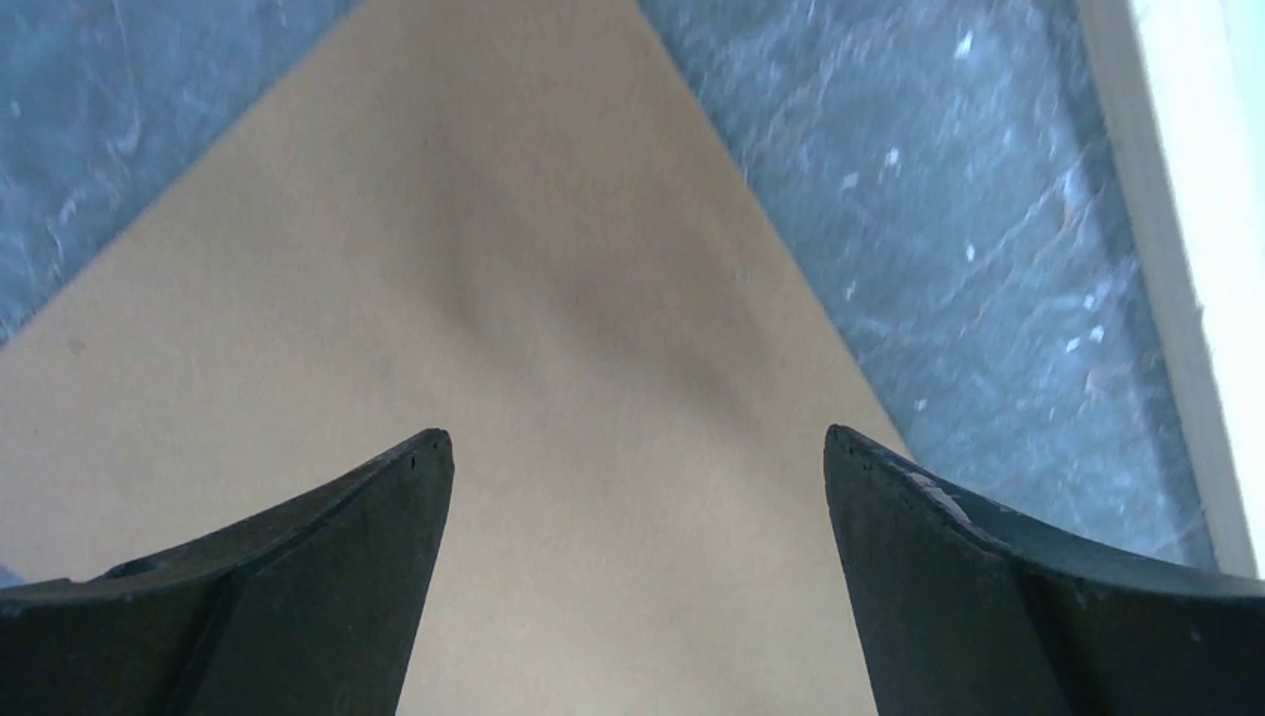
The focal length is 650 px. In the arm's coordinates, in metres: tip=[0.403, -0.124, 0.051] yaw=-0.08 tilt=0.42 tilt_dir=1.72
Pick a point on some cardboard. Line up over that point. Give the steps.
Cardboard: at (463, 249)
Spot straight below the gripper: (648, 365)
Gap right in the image: about -0.049 m
Gap up in the image: about 0.033 m
Image right, in the arm's axes = (cos(yaw), sin(yaw)) = (cos(-0.08), sin(-0.08)) = (0.997, -0.080)
Image up, in the arm's axes = (-sin(yaw), cos(yaw)) = (0.080, 0.997)
Move = gap right * image right + gap up * image up = -0.049 * (0.997, -0.080) + 0.033 * (0.080, 0.997) = (-0.046, 0.037) m
Target = tip + move = (0.403, -0.124) + (-0.046, 0.037) = (0.357, -0.087) m
Distance to move = sqrt((-0.046)^2 + 0.037^2) = 0.059 m
Already lined up (within 0.02 m)? 0.059 >= 0.02, so no
